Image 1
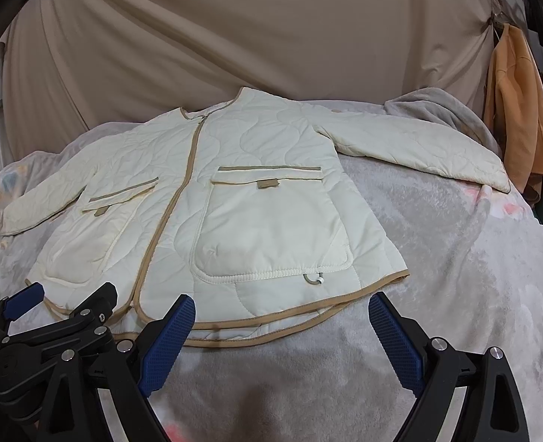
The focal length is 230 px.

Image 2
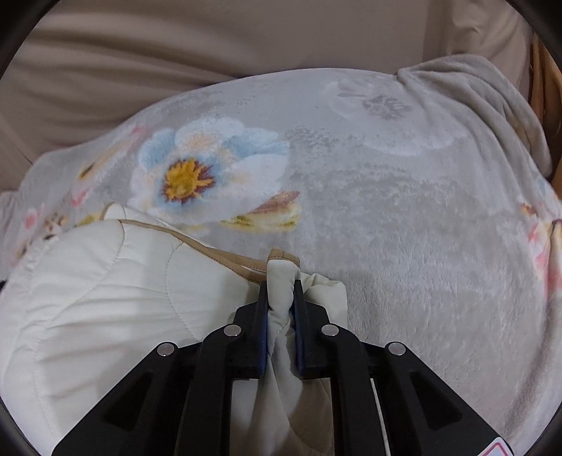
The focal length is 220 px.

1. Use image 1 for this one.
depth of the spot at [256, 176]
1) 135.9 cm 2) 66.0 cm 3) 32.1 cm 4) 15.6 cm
3) 32.1 cm
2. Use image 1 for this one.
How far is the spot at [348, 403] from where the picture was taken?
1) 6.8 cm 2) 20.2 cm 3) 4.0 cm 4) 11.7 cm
4) 11.7 cm
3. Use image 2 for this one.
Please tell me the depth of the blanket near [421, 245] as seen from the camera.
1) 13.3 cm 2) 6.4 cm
1) 13.3 cm
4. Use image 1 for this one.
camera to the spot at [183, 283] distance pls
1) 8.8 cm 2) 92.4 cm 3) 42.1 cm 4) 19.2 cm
4) 19.2 cm
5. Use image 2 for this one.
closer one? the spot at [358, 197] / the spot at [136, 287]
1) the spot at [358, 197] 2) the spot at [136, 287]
2) the spot at [136, 287]
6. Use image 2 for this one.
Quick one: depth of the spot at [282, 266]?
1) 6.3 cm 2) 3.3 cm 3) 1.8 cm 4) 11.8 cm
4) 11.8 cm
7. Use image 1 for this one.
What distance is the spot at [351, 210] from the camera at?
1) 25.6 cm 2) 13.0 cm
1) 25.6 cm
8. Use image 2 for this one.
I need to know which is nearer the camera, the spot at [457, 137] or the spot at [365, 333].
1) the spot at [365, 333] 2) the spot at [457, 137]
1) the spot at [365, 333]
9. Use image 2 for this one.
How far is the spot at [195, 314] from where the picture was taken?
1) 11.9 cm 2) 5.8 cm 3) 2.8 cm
1) 11.9 cm
